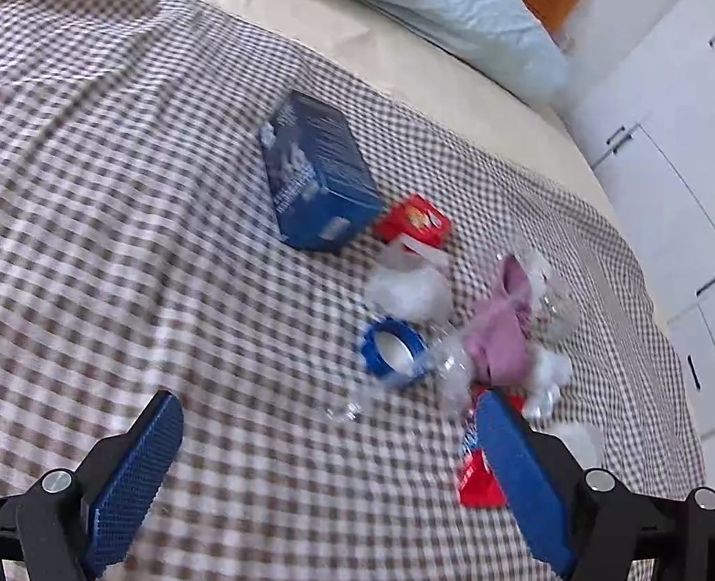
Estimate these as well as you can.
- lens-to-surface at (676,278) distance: 1.202m
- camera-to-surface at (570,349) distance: 0.476m
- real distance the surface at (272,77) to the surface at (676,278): 1.467m
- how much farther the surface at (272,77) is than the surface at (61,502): 0.377m
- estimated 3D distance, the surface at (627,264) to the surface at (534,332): 0.509m
